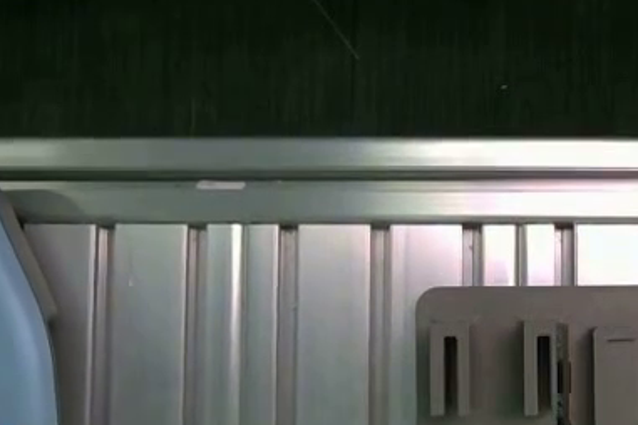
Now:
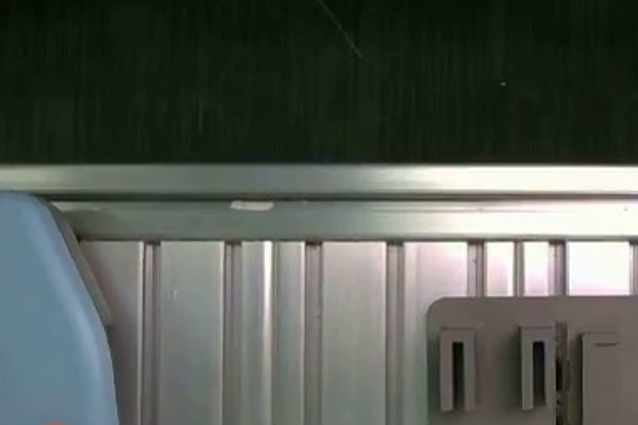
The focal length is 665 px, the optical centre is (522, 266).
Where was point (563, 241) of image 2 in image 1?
[571, 225]
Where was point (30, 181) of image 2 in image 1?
out of view
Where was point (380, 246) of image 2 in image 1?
[364, 230]
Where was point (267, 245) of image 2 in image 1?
[235, 228]
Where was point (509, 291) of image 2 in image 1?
[510, 281]
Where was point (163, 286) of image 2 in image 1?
[117, 275]
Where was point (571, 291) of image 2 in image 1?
[580, 281]
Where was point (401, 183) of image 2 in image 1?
[387, 159]
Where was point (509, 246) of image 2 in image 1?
[510, 231]
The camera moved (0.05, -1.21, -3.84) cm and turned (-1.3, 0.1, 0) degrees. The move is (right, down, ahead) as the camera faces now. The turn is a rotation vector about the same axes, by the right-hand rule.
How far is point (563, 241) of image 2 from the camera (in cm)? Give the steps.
Match in image 1: (571, 225)
Lens distortion: small
Without the rotation = (571, 225) rotated by (1.3, -0.1, 0) degrees = (570, 210)
Shift in y = 210 - 241 = -31 px
Pixels from centre = 210 - 266 = -56 px
Depth = (focal length × move down - pixels from centre × move ahead) / shift = (665 × (-1.21) - (-56) × (-3.84)) / (-31) = (-804.65 - 215.04) / (-31) = -1019.69 / (-31) = 32.9 cm
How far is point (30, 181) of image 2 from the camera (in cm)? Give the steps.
Match in image 1: out of view, so can't triangulate
Estimated depth ≈ 31.8 cm
